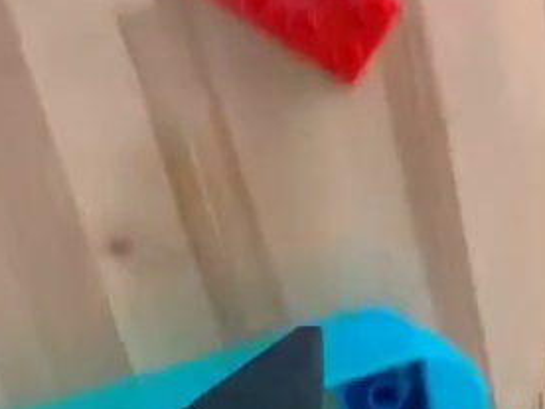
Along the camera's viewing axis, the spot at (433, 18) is 22.4 cm out.
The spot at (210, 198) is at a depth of 23.2 cm.
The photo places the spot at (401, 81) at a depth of 22.7 cm.
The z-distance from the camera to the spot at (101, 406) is 22.7 cm.
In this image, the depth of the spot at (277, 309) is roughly 23.8 cm.
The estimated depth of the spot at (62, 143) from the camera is 22.9 cm.
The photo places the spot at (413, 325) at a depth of 23.0 cm.
